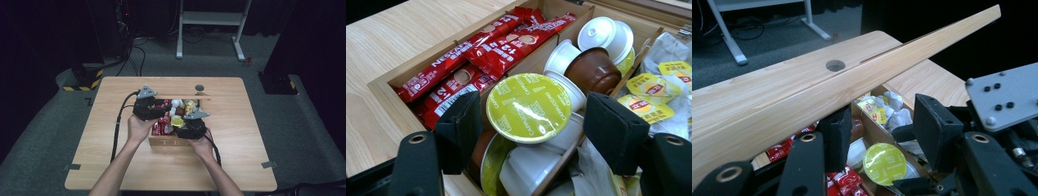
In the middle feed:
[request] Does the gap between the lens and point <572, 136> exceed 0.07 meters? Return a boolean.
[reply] true
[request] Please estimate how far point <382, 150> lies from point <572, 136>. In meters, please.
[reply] 0.192 meters
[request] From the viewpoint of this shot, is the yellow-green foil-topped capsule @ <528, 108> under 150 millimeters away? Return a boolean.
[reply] true
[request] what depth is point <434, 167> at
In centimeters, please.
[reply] 5.0 centimeters
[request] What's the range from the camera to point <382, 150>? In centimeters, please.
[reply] 18.4 centimeters
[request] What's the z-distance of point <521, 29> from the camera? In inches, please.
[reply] 7.3 inches
